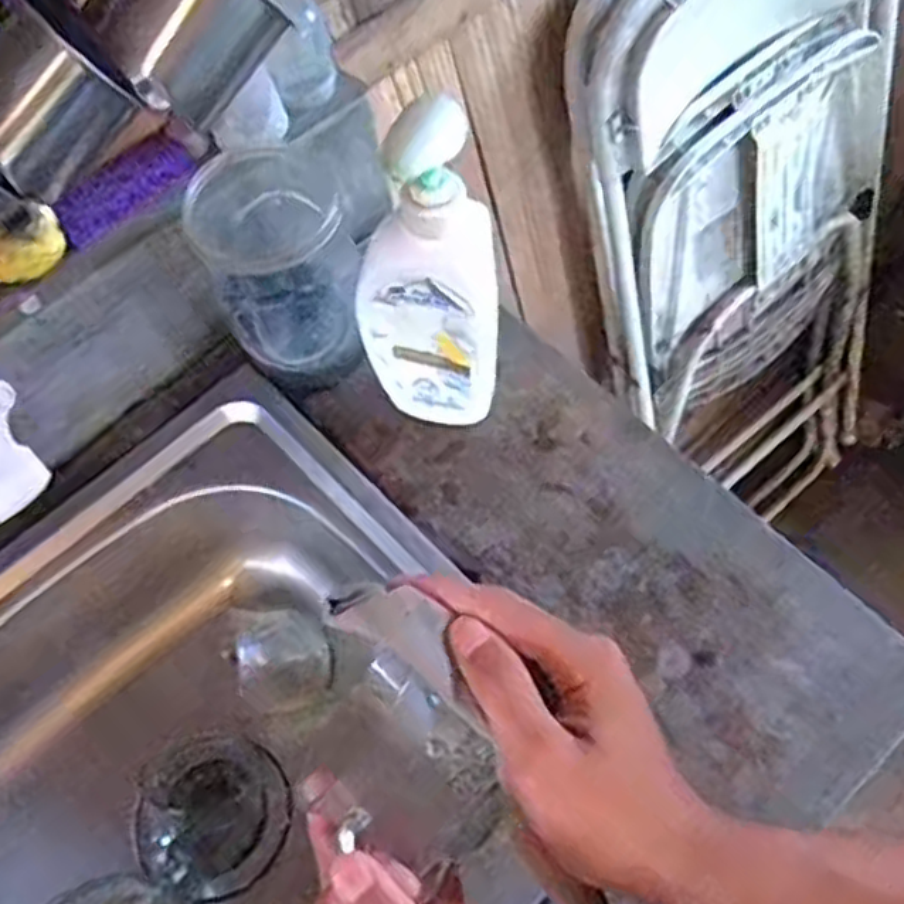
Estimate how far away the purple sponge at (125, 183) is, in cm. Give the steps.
Edges: (62, 229), (186, 146)
Actual size ≈ 9.9 cm
Size in pixels = √((186 − 62)² + (229 − 146)²) = 149 px
Focal length ≈ 910 px
Depth = focal length × actual size / size in pixels = 910 × 9.9 / 149 = 60.5 cm
